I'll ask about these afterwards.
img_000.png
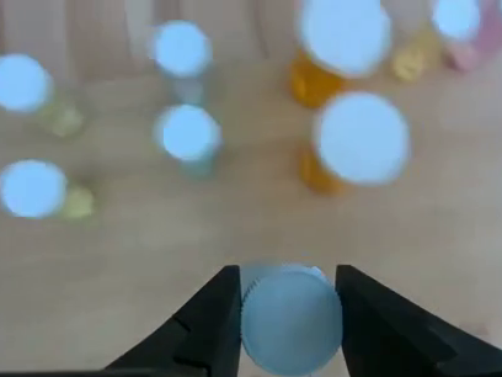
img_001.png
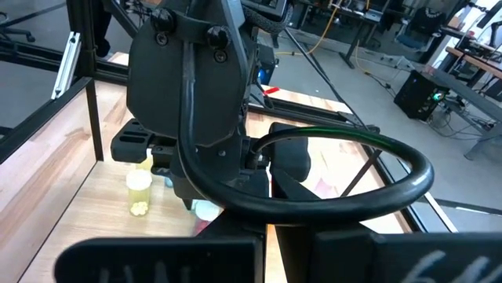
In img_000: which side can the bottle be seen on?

left

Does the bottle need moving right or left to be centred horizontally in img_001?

right

